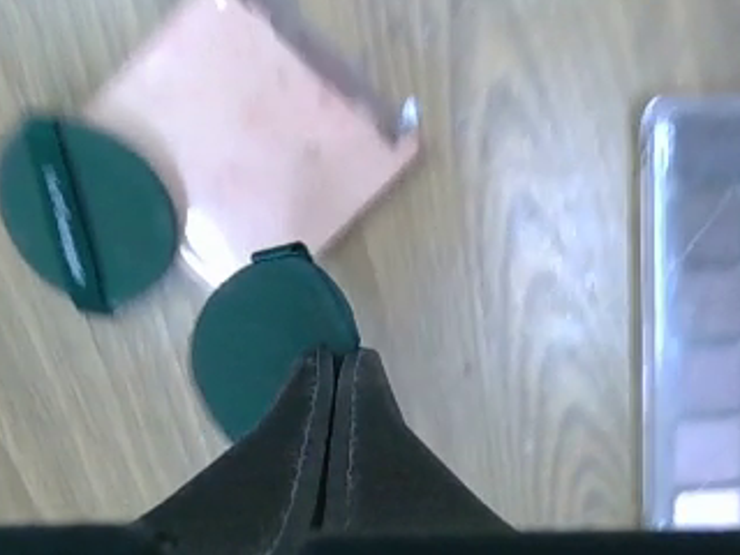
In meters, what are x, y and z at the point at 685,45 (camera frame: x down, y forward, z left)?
(-0.059, 0.227, -0.080)

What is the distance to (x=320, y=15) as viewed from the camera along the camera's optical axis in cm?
22.7

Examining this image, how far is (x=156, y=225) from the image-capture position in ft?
0.732

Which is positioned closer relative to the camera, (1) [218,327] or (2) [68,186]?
(1) [218,327]

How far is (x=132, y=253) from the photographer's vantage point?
227 mm

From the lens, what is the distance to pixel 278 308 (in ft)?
0.506

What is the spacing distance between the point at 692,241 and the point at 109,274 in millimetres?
149

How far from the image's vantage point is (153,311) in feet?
0.809

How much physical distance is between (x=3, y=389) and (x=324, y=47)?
13.0cm

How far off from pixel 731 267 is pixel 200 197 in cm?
13.8

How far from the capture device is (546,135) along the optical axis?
23.3 cm

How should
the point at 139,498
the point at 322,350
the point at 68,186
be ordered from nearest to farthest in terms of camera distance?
1. the point at 322,350
2. the point at 68,186
3. the point at 139,498

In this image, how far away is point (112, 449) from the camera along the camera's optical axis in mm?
257

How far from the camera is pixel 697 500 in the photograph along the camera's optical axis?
25.1 cm

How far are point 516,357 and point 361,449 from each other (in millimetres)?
153

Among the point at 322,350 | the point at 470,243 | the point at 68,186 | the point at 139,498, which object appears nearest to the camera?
the point at 322,350

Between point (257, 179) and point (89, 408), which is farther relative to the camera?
point (89, 408)

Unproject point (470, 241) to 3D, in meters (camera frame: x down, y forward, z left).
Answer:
(-0.010, 0.240, -0.027)

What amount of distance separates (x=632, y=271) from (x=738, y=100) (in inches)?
2.01

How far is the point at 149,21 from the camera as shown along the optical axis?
0.228m

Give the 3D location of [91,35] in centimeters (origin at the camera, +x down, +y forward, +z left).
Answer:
(-6.1, 22.9, 7.1)

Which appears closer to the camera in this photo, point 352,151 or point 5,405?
point 352,151

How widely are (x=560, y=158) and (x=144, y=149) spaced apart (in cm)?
10.6
